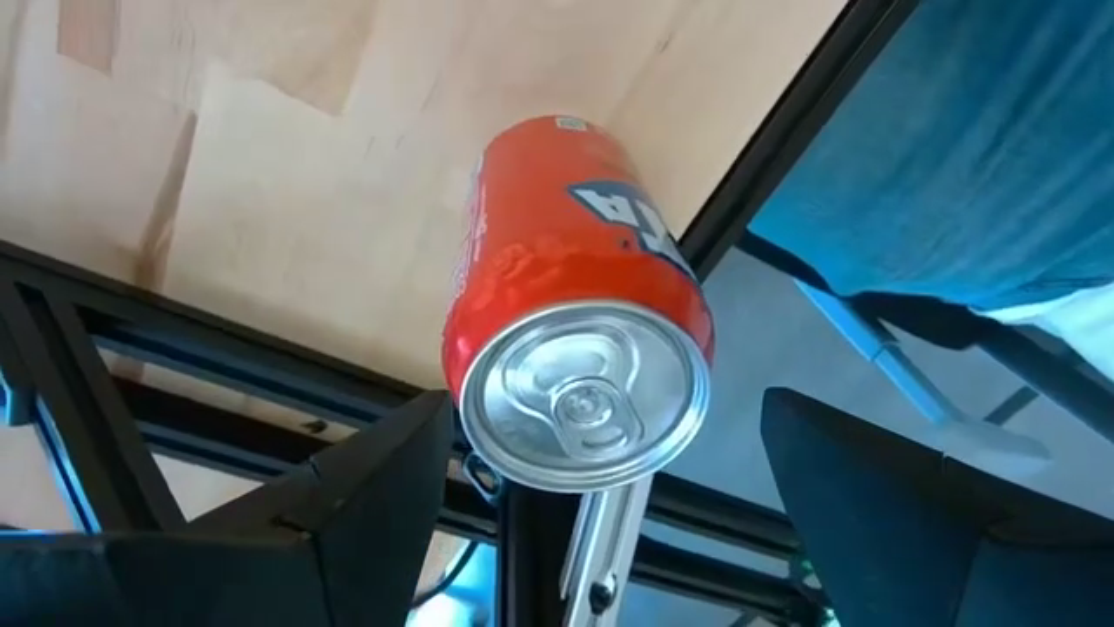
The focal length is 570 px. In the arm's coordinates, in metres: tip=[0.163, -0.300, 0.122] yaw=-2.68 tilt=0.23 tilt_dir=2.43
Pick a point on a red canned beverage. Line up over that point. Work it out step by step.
Red canned beverage: at (578, 338)
Going straight down, the gripper lands at: (600, 366)
Offset right in the image ≈ -0.005 m
Offset up in the image ≈ 0.007 m
Image right, in the arm's axes = (cos(yaw), sin(yaw)) = (cos(-2.68), sin(-2.68)) = (-0.895, -0.445)
Image up, in the arm's axes = (-sin(yaw), cos(yaw)) = (0.445, -0.895)
Move = offset right × image right + offset up × image up = -0.005 × (-0.895, -0.445) + 0.007 × (0.445, -0.895) = (0.008, -0.004) m
New position = tip + move = (0.163, -0.300) + (0.008, -0.004) = (0.171, -0.304) m
Distance to move = √(0.008² + (-0.004)²) = 0.009 m
Lined up before moving (within 0.02 m)? 0.009 < 0.02, so yes
